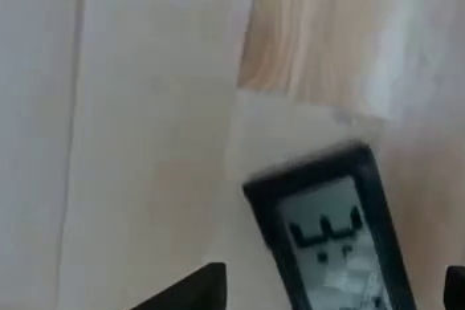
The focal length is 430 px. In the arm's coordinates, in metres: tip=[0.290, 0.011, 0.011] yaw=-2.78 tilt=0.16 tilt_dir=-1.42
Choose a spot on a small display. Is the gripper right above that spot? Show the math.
Small display: at (335, 262)
Where the gripper would land: (333, 265)
Offset right in the image ≈ 0.000 m
Offset up in the image ≈ 0.001 m
Image right, in the arm's axes = (cos(yaw), sin(yaw)) = (cos(-2.78), sin(-2.78)) = (-0.935, -0.354)
Image up, in the arm's axes = (-sin(yaw), cos(yaw)) = (0.354, -0.935)
Move = offset right * image right + offset up * image up = 0.000 * (-0.935, -0.354) + 0.001 * (0.354, -0.935) = (0.000, -0.001) m
Target = tip + move = (0.290, 0.011) + (0.000, -0.001) = (0.290, 0.010) m
Distance to move = sqrt(0.000^2 + (-0.001)^2) = 0.001 m
Lined up (within 0.02 m)? 0.001 < 0.02, so yes
